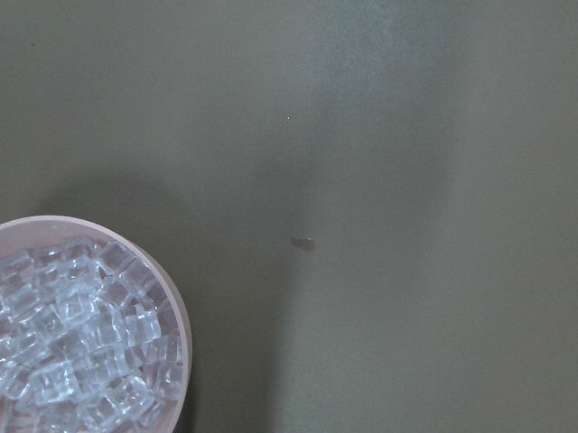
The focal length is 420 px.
**Depth reading at the surface at (569, 380), in millimetres? No need to be exact. Tell me briefly.**
That's 362 millimeters.

**the surface at (133, 354) vs the surface at (346, 343), which is further away
Tell me briefly.**
That would be the surface at (346, 343).

**Estimate depth: the surface at (572, 47). Report lengths in millimetres. No need to be exact. Tell me briefly.**
Depth: 382 millimeters.

**Give me the direct distance from the surface at (346, 343) to the surface at (107, 195). Report lengths in millimetres. No need to be exact. Tell me briefly.**
It's about 258 millimeters.

